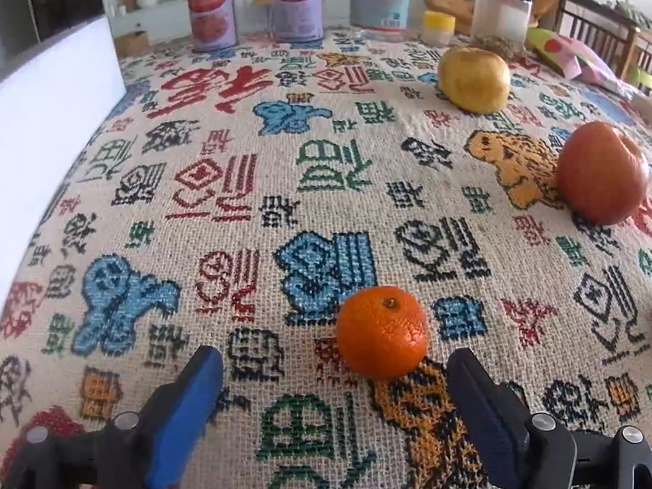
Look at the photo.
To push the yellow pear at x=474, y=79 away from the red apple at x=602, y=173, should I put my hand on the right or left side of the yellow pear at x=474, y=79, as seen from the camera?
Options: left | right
right

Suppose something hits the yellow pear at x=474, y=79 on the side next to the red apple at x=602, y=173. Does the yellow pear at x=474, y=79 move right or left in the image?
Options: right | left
left

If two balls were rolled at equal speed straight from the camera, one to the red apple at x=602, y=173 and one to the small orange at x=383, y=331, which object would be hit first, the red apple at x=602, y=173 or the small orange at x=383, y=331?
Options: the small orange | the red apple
the small orange

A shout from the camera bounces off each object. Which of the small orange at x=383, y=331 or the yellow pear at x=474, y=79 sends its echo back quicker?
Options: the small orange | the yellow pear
the small orange

